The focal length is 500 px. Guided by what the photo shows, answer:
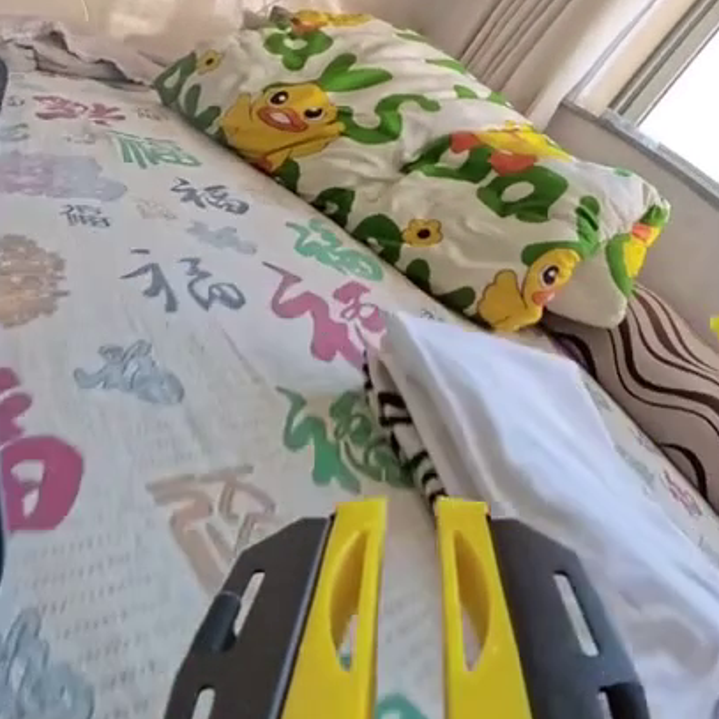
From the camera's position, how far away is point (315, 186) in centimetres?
95.1

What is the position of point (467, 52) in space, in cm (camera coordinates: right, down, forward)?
(36.8, -119.0, 172.2)

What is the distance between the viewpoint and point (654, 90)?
1.577 m

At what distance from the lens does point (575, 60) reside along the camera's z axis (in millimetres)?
1437

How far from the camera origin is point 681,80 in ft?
4.997

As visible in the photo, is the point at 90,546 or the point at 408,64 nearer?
the point at 90,546

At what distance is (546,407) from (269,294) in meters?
0.337

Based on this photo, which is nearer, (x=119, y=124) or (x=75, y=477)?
(x=75, y=477)

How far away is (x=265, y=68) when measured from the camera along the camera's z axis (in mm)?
1029

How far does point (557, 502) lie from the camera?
375mm

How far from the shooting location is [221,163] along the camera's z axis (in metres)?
0.944

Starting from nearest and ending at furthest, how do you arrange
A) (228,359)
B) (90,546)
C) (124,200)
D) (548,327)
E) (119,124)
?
1. (90,546)
2. (228,359)
3. (124,200)
4. (119,124)
5. (548,327)

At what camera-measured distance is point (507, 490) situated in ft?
1.264

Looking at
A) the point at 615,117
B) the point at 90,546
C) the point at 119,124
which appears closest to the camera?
the point at 90,546

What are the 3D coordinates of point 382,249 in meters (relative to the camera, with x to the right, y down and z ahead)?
(0.039, -0.197, 0.895)

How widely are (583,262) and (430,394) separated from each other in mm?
675

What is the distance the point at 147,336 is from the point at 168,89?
975mm

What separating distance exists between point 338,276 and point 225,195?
0.833 ft

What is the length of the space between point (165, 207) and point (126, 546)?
1.746 ft

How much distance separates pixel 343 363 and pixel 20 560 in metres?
0.353

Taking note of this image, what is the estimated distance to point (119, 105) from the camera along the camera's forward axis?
3.332 feet

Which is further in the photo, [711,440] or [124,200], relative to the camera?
[711,440]

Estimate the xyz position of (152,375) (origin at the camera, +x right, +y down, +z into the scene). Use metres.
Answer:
(-0.158, 0.007, 0.369)
